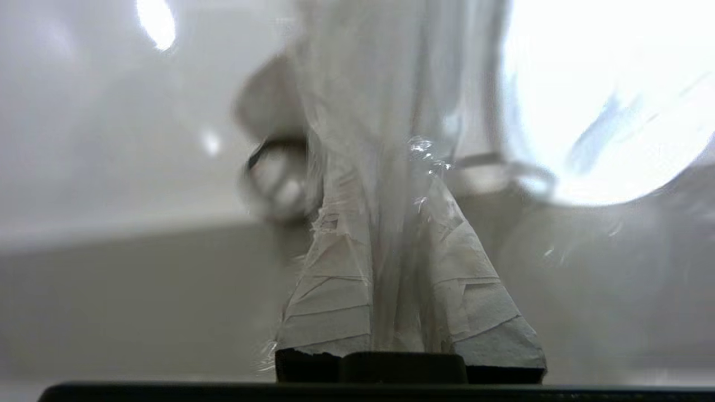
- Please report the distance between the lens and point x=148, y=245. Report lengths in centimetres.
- 31.3 centimetres.
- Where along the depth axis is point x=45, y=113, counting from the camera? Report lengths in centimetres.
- 25.7 centimetres.
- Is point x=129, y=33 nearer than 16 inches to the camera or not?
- Yes.
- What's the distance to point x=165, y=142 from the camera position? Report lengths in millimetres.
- 264 millimetres.
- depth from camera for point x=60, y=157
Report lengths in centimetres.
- 27.6 centimetres.
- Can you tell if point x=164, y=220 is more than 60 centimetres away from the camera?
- No.
